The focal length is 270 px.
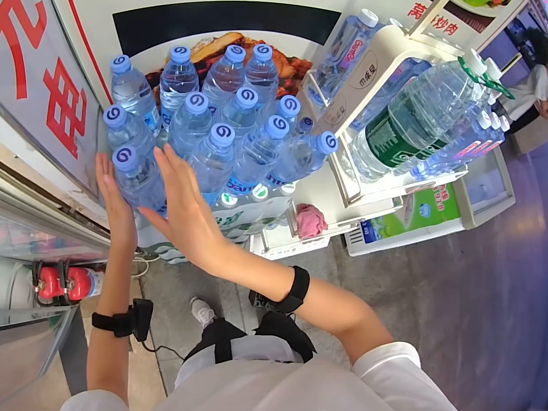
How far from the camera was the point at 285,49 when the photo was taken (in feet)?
1.460

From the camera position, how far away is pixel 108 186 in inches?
12.57

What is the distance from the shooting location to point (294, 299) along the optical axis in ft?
1.047

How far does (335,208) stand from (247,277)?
55.4 cm

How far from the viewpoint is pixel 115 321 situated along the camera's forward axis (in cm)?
31.0

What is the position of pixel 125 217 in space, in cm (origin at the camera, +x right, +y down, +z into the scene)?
(-20.7, 1.7, 33.4)

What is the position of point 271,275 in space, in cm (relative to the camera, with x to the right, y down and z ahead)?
(-0.1, 8.7, 32.8)

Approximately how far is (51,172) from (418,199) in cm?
112.0

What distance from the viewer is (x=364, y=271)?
1.688m

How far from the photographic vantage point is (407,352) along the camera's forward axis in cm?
24.5

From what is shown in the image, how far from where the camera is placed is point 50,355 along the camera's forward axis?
34.95 inches

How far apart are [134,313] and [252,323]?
1128 millimetres

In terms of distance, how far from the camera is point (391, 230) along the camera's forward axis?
3.918ft

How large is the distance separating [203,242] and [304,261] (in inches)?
51.54

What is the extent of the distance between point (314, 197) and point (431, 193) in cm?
50.7

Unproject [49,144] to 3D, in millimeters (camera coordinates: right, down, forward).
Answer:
(-230, -69, 204)

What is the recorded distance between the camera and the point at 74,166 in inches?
10.99
